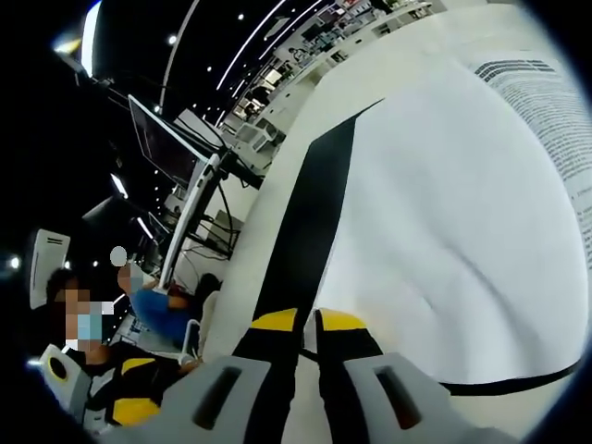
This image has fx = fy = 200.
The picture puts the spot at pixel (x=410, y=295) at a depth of 9 cm.
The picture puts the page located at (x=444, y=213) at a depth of 10 cm.
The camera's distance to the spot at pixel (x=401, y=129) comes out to 16 cm.
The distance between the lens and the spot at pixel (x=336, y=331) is 8 cm.
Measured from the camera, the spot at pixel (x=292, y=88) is 204 cm away.
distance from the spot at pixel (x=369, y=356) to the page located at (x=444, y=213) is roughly 9 cm
